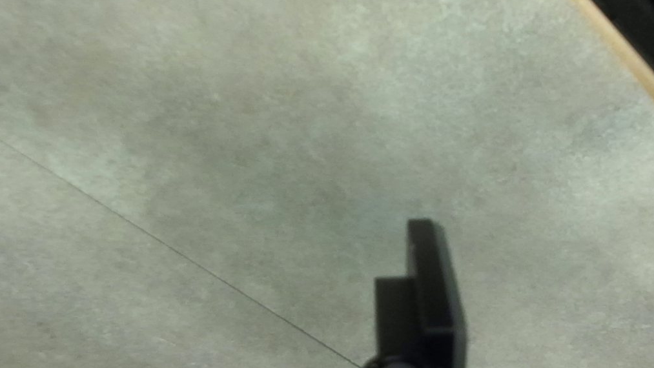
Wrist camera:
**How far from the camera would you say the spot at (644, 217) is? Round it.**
Approximately 26 cm

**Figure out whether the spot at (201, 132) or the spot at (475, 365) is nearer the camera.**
The spot at (201, 132)

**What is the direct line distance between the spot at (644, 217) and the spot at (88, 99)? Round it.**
Approximately 20 cm

